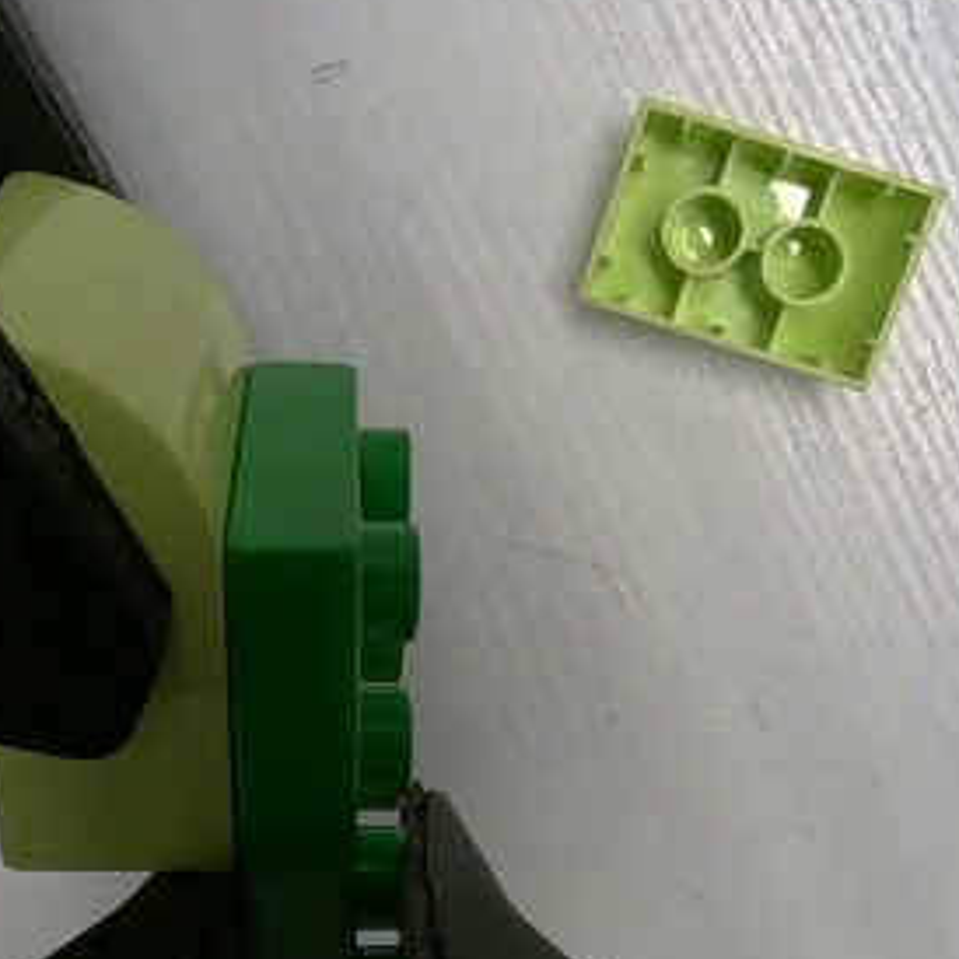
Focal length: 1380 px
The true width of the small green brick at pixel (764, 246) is 3.1 cm.
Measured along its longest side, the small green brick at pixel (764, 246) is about 4.7 cm.
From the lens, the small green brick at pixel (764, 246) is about 21.1 cm away.
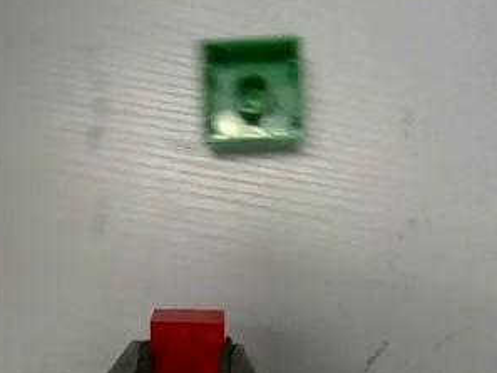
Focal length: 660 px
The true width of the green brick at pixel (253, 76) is 3.0 cm.
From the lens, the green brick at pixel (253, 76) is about 19.9 cm away.
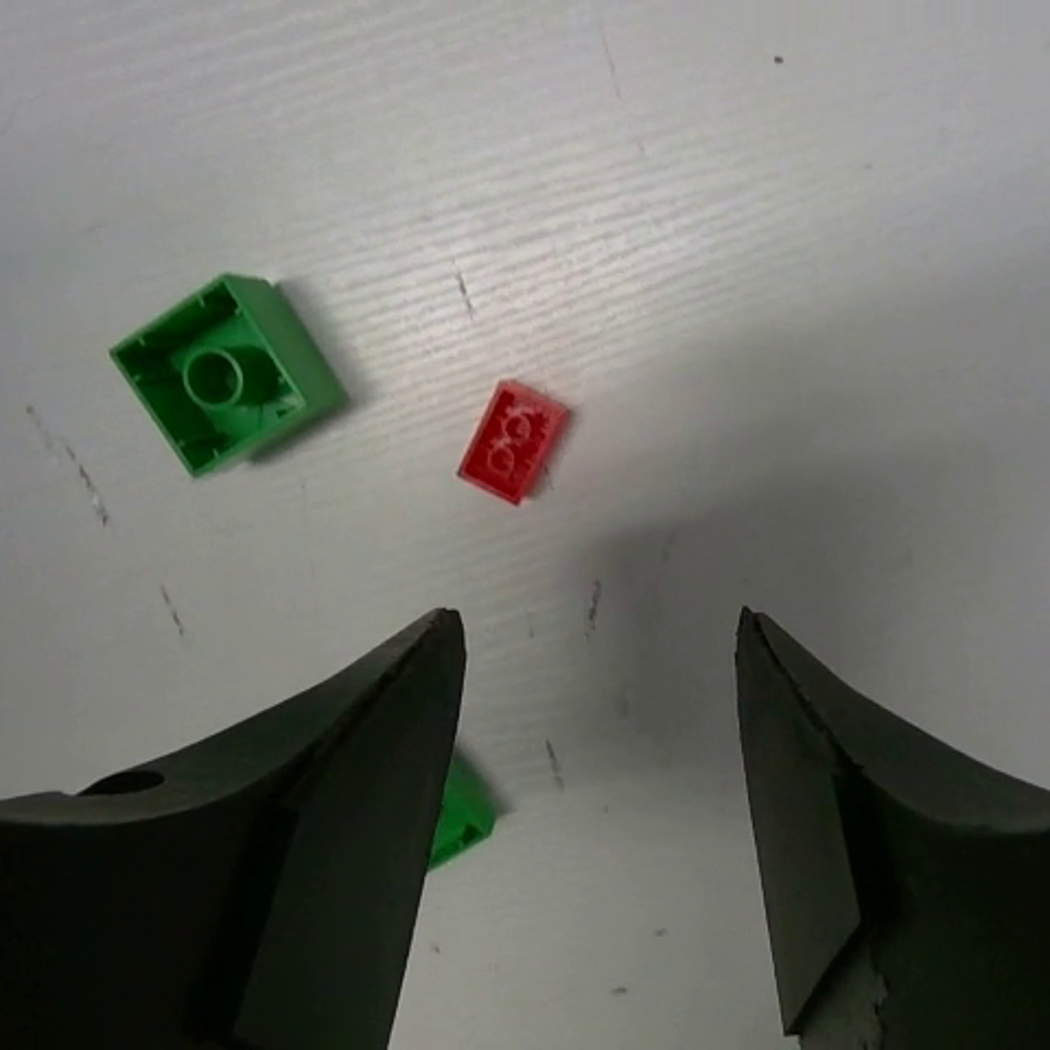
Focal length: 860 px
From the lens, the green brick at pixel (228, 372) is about 19.0 cm away.
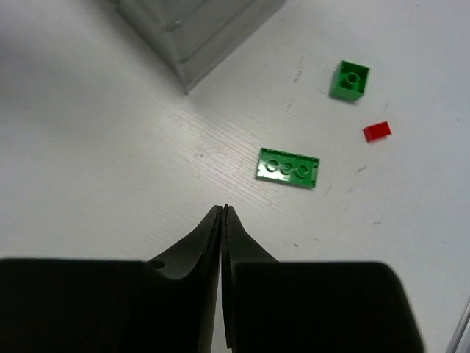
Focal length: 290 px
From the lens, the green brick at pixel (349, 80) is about 31.6 cm away.
